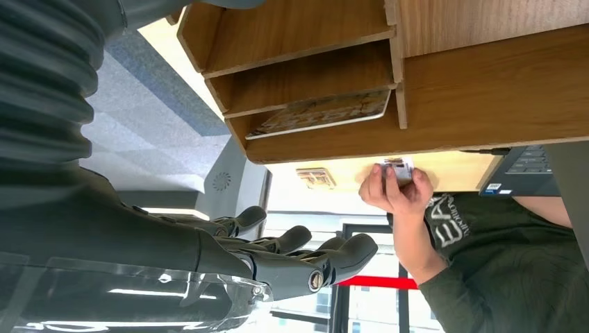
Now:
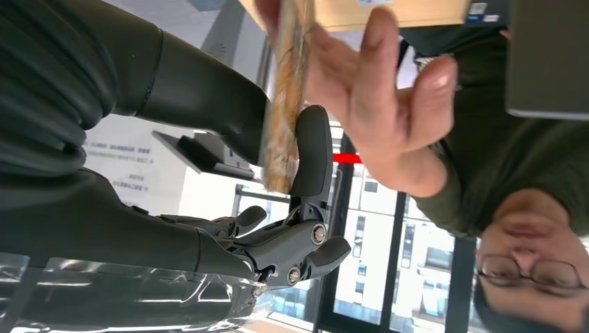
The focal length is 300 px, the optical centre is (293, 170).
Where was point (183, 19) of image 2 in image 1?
[185, 142]
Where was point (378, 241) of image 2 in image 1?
out of view
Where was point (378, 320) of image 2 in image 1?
out of view
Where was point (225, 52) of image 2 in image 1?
[231, 182]
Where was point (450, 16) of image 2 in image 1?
[466, 186]
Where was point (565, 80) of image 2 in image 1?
out of view
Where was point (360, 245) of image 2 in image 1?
out of view
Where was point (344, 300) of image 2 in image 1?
out of view
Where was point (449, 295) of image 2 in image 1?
out of view
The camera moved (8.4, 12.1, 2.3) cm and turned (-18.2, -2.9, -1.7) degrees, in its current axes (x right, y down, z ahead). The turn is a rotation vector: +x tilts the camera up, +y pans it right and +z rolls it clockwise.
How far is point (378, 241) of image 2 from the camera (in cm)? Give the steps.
Same point in image 1: out of view, so can't triangulate
Estimated depth ≈ 319.7 cm
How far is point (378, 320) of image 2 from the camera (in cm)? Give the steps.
Same point in image 1: out of view, so can't triangulate
Estimated depth ≈ 302.3 cm
